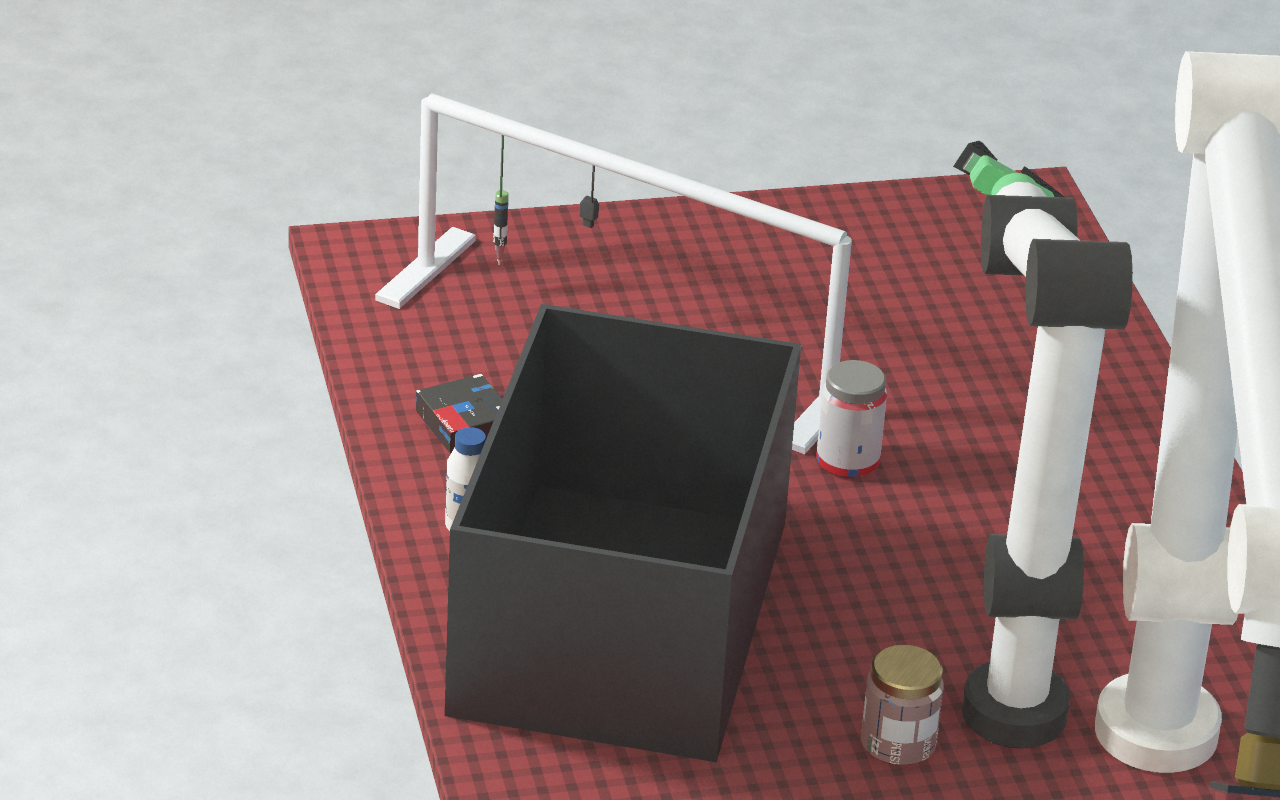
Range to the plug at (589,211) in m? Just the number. 4.15
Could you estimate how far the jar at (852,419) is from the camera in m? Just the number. 3.99
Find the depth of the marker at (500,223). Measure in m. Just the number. 4.22
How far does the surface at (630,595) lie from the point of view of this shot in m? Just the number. 3.57
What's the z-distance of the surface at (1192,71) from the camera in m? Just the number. 3.39
